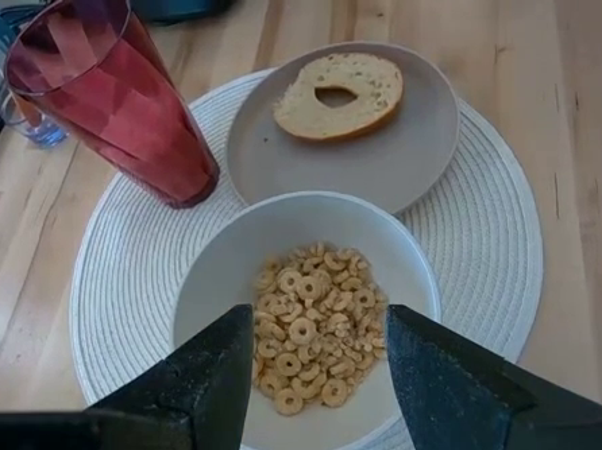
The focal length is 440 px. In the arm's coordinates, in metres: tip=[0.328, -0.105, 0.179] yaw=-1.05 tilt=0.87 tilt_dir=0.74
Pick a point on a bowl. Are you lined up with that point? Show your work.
Bowl: at (236, 243)
Spot straight below the gripper: (372, 410)
Error right in the image: about -0.073 m
Error up in the image: about 0.100 m
Image right, in the arm's axes = (cos(yaw), sin(yaw)) = (cos(-1.05), sin(-1.05)) = (0.498, -0.867)
Image up, in the arm's axes = (-sin(yaw), cos(yaw)) = (0.867, 0.498)
Move = error right * image right + error up * image up = -0.073 * (0.498, -0.867) + 0.100 * (0.867, 0.498) = (0.050, 0.113) m
Target = tip + move = (0.328, -0.105) + (0.050, 0.113) = (0.378, 0.008) m
Length of the move = sqrt(0.050^2 + 0.113^2) = 0.124 m
Lined up (within 0.02 m)? 0.124 >= 0.02, so no
